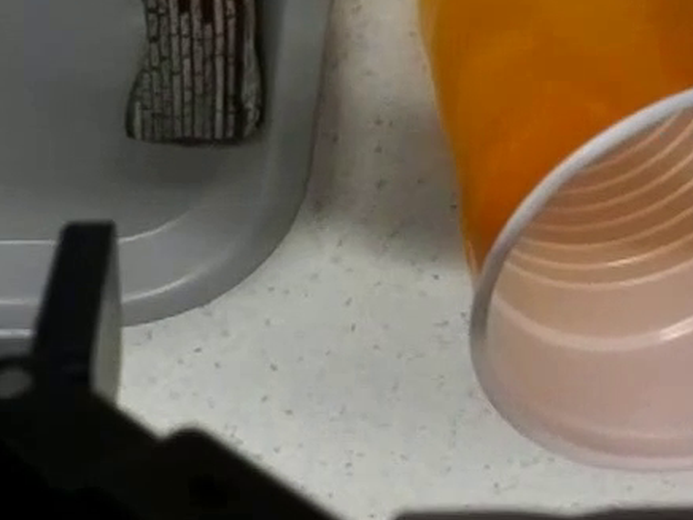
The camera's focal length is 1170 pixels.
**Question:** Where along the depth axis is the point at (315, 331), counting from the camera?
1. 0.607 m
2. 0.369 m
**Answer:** 2

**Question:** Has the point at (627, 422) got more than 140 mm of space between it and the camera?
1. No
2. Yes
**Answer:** 2

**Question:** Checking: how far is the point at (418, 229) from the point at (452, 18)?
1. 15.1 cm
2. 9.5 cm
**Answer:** 2

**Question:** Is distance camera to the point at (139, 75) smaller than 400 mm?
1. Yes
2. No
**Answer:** 1

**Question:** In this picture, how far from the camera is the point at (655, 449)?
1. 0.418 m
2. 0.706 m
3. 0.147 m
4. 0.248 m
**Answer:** 4

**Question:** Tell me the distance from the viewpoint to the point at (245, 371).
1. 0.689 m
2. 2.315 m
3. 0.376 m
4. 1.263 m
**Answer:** 3

